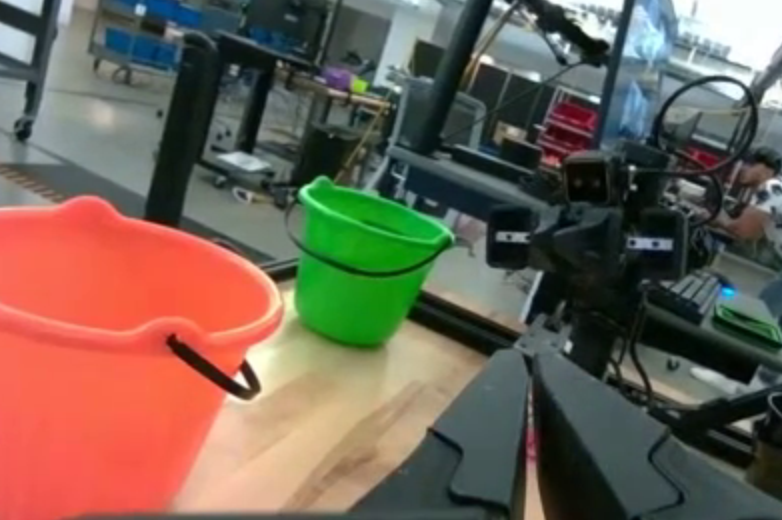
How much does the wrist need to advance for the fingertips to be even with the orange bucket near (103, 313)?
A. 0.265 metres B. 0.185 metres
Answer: A.
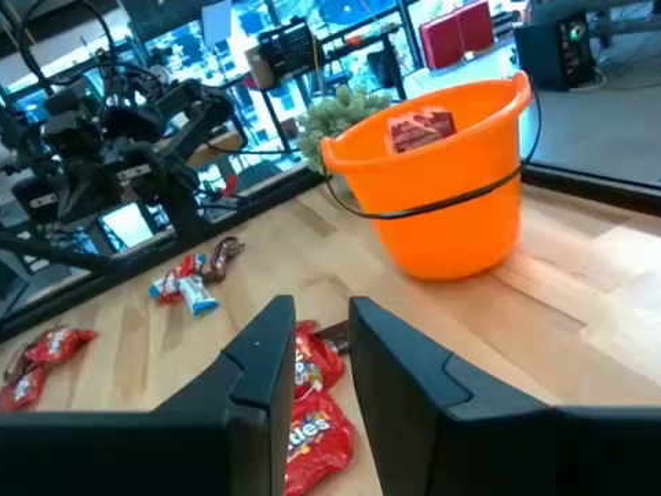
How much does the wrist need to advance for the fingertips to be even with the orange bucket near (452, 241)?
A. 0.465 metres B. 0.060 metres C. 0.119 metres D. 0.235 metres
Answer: D.
